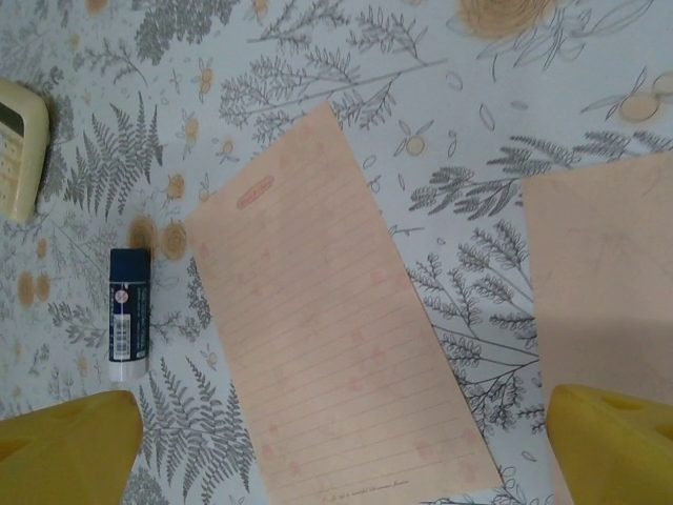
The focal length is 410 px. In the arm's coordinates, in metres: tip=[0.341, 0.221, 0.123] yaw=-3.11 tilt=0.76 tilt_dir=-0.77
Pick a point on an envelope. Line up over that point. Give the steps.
Envelope: pixel (610, 285)
Going straight down, the gripper lands at: (476, 346)
Offset right in the image ~ 0.052 m
Offset up in the image ~ 0.026 m
Image right, in the arm's axes = (cos(yaw), sin(yaw)) = (cos(-3.11), sin(-3.11)) = (-1.000, -0.032)
Image up, in the arm's axes = (-sin(yaw), cos(yaw)) = (0.032, -1.000)
Move = offset right * image right + offset up * image up = 0.052 * (-1.000, -0.032) + 0.026 * (0.032, -1.000) = (-0.051, -0.028) m
Goal = tip + move = (0.341, 0.221) + (-0.051, -0.028) = (0.290, 0.193) m
Length of the move = sqrt((-0.051)**2 + (-0.028)**2) = 0.058 m
Lined up to begin with (within 0.02 m)? 0.058 >= 0.02, so no
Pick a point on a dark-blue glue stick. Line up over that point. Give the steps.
Dark-blue glue stick: pixel (129, 317)
Going straight down, the gripper lands at: (476, 346)
Offset right in the image ~ -0.241 m
Offset up in the image ~ 0.008 m
Image right, in the arm's axes = (cos(yaw), sin(yaw)) = (cos(-3.11), sin(-3.11)) = (-1.000, -0.032)
Image up, in the arm's axes = (-sin(yaw), cos(yaw)) = (0.032, -1.000)
Move = offset right * image right + offset up * image up = -0.241 * (-1.000, -0.032) + 0.008 * (0.032, -1.000) = (0.241, 0.000) m
Goal = tip + move = (0.341, 0.221) + (0.241, 0.000) = (0.582, 0.221) m
Length of the move = sqrt(0.241**2 + 0.000**2) = 0.241 m
Lined up to begin with (within 0.02 m)? 0.241 >= 0.02, so no
